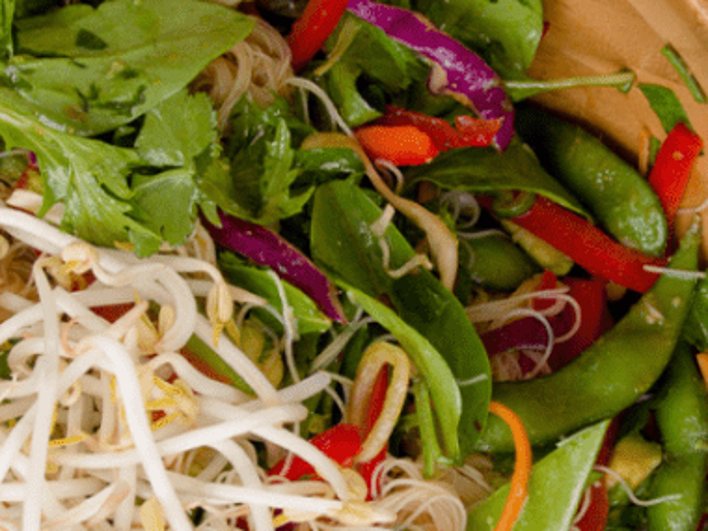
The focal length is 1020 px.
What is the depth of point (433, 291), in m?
0.224
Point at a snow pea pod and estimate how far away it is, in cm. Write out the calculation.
Position in the image: (602, 364)
Endpoints: (489, 451), (699, 245)
Span in the image = √((699 - 489)² + (451 - 245)²) = 294 px
True span ≈ 6.6 cm
Depth = focal length × true span / span in the image = 1020 × 6.6 / 294 = 22.9 cm
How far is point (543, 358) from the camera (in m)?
0.236
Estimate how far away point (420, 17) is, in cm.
23.0
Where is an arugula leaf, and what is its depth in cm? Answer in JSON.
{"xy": [53, 149], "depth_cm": 21.1}
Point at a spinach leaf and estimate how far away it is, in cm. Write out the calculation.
Position in the image: (494, 174)
Endpoints: (412, 168), (585, 209)
Span in the image = √((585 - 412)² + (209 - 168)²) = 178 px
True span ≈ 4.1 cm
Depth = focal length × true span / span in the image = 1020 × 4.1 / 178 = 23.5 cm
